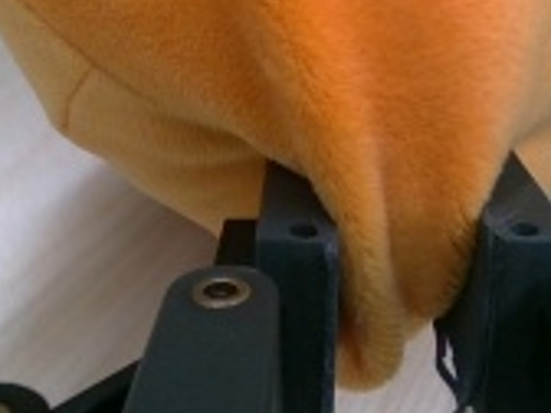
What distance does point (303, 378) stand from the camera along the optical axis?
0.082 m

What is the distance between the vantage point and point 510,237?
0.246 feet

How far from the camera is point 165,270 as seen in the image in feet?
0.566

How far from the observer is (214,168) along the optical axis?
10.2 cm

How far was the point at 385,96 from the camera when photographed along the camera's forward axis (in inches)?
3.03

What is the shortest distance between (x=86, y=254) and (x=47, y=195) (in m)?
0.019

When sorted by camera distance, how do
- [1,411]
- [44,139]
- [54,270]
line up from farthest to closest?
[44,139]
[54,270]
[1,411]

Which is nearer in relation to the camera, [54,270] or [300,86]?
[300,86]

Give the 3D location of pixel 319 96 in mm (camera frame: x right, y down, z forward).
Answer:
(5, -12, 77)

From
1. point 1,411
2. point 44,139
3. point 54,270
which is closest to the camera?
point 1,411

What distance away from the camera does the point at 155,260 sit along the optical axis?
17.3 centimetres

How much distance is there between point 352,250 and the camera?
0.084 metres

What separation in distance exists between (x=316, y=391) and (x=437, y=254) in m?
0.021

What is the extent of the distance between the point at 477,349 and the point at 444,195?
0.058ft

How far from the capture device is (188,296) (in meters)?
0.073

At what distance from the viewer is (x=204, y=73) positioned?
0.269ft

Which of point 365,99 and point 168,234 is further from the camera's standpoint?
point 168,234

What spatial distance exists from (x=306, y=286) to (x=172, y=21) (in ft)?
0.109

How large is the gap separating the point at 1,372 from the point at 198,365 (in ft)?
0.335

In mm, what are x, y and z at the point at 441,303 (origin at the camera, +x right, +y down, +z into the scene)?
(21, 12, 88)

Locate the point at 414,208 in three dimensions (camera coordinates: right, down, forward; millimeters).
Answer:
(16, 0, 83)

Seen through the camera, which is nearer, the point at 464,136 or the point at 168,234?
the point at 464,136

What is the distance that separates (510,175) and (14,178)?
129 millimetres
